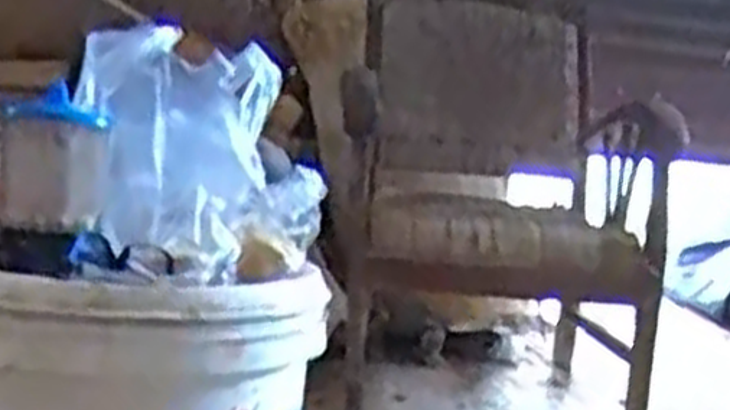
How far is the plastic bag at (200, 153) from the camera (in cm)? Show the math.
Edges: (179, 28), (179, 274)
Actual size ≈ 19.8 cm
Apparent size = 274 − 28 = 246 px
Focal length ≈ 1120 px
Distance from the camera = focal length × actual size / apparent size = 1120 × 19.8 / 246 = 90.1 cm
